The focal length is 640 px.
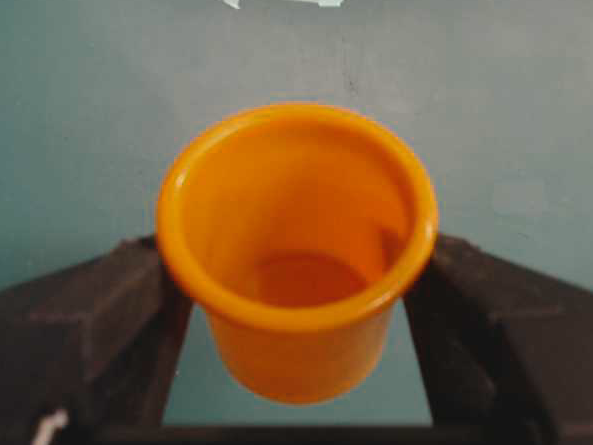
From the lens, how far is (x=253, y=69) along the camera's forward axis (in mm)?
314

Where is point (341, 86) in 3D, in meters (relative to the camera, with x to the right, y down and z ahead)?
(0.022, -0.067, 0.312)

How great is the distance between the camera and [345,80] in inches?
12.35

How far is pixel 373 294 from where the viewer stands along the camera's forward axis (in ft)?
0.369

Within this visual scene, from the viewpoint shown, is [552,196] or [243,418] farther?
[552,196]

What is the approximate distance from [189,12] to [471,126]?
0.511 feet

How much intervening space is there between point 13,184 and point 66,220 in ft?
0.102

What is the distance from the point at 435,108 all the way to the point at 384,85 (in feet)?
0.090

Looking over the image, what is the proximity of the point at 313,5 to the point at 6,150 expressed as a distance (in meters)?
0.171

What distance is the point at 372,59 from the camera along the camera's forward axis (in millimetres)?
320

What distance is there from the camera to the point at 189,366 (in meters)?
0.246

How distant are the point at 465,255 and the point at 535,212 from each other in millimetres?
180

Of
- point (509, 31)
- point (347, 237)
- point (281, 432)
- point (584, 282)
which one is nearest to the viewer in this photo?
point (281, 432)

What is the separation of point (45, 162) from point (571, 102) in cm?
25.3

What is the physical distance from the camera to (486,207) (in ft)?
0.932

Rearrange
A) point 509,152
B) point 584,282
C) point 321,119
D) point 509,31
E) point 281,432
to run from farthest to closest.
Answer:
point 509,31 → point 509,152 → point 584,282 → point 321,119 → point 281,432

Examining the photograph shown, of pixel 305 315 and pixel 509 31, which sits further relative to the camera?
pixel 509 31

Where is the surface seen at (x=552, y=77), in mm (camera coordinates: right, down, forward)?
(130, -74, 322)

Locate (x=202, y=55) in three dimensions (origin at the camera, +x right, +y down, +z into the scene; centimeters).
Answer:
(-4.7, -8.4, 31.7)

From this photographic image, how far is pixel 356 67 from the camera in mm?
318

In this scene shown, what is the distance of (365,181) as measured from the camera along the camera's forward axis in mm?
145

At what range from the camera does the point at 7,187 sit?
27.8cm

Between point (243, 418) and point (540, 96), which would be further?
point (540, 96)
